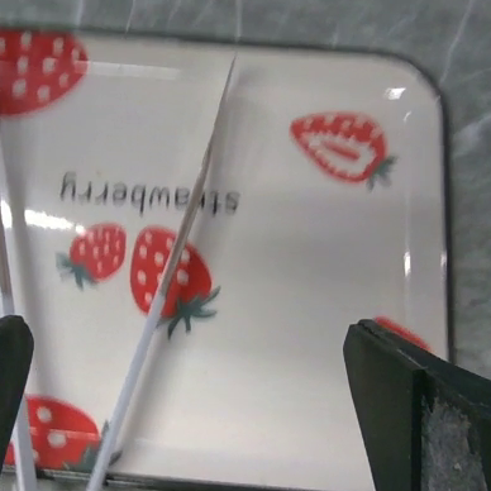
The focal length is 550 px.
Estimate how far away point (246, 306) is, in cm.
31.8
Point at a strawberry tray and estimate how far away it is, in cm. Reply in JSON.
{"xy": [314, 254], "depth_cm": 32.5}
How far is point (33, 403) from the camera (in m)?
0.30
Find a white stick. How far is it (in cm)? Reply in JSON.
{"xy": [120, 409], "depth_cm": 30.2}
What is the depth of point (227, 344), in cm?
31.2
